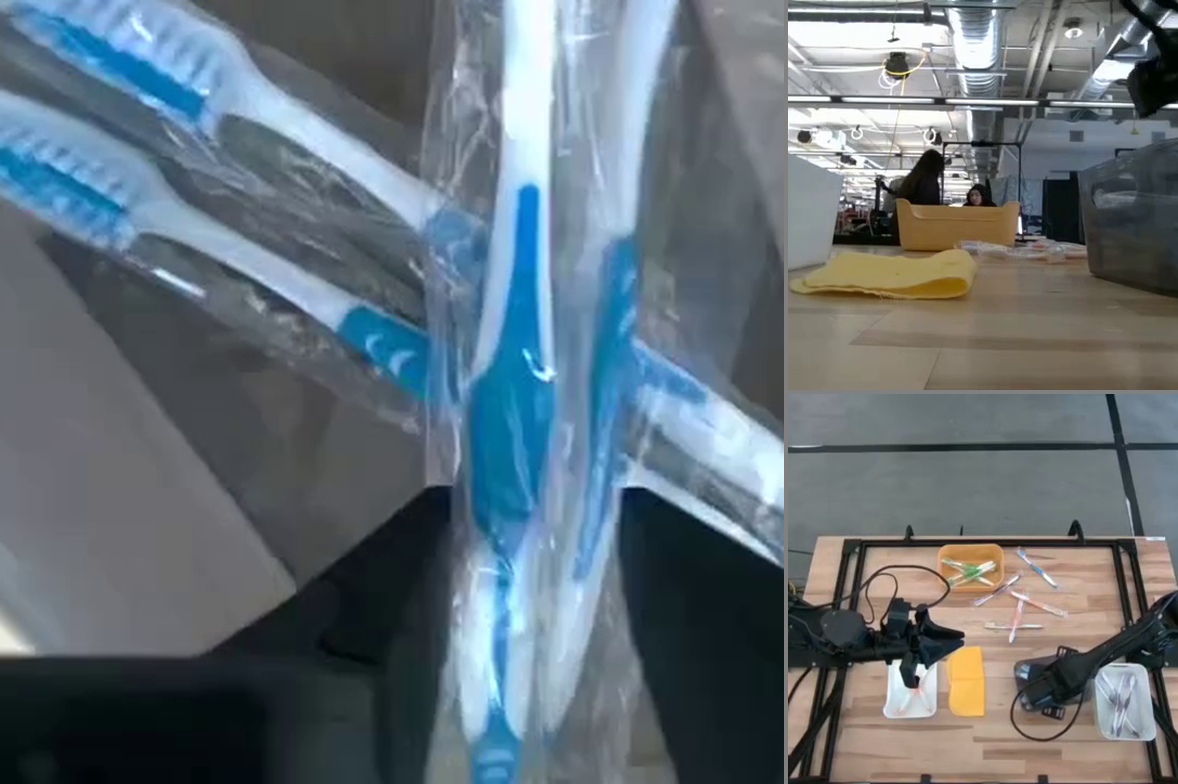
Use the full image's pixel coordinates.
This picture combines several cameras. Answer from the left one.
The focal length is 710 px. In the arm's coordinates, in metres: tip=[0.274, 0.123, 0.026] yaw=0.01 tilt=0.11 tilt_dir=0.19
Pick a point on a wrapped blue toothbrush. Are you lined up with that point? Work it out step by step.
Wrapped blue toothbrush: pixel (503, 513)
Where the gripper would land: (539, 513)
Offset right in the image: about -0.006 m
Offset up in the image: about 0.003 m
Image right, in the arm's axes = (cos(yaw), sin(yaw)) = (cos(0.01), sin(0.01)) = (1.000, 0.010)
Image up, in the arm's axes = (-sin(yaw), cos(yaw)) = (-0.010, 1.000)
Move = offset right * image right + offset up * image up = -0.006 * (1.000, 0.010) + 0.003 * (-0.010, 1.000) = (-0.006, 0.003) m
Goal = tip + move = (0.274, 0.123) + (-0.006, 0.003) = (0.268, 0.126) m
Distance to move = sqrt((-0.006)^2 + 0.003^2) = 0.007 m
Lined up (within 0.02 m)? 0.007 < 0.02, so yes
